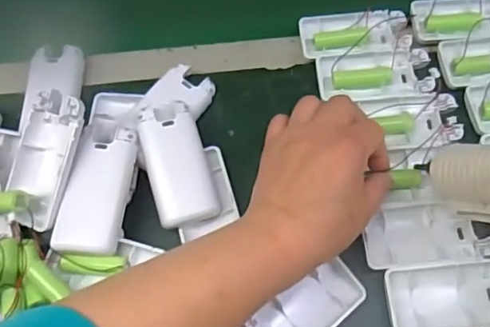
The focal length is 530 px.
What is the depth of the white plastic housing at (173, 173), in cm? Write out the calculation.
Opposite edges: (159, 106), (193, 222)
Physical span ≈ 9.1 cm
Apparent span = √((193 − 159)² + (222 − 106)²) = 121 px
Distance = focal length × physical span / apparent span = 530 × 9.1 / 121 = 39.9 cm
